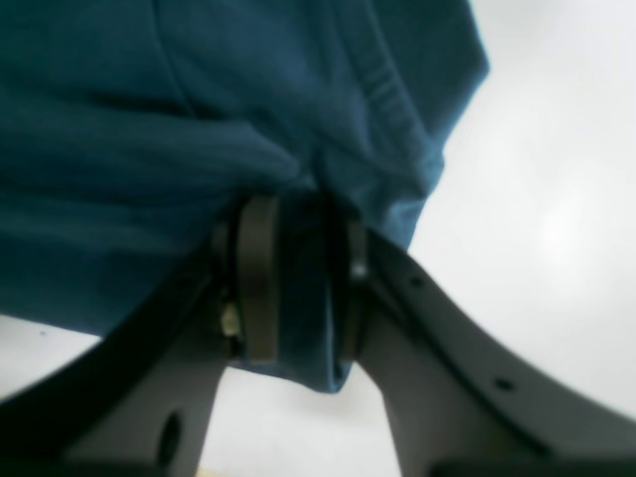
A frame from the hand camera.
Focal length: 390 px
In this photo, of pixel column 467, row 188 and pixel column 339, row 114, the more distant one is pixel column 467, row 188.
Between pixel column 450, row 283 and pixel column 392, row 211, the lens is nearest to pixel column 392, row 211.
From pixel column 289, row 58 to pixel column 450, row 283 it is 87 mm.
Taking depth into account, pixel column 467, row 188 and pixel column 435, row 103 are 33 mm apart.
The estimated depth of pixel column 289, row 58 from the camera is 103 mm.
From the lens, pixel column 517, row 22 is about 115 mm away.
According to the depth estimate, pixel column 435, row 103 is 107 mm from the camera.
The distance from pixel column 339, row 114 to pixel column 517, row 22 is 60 mm.
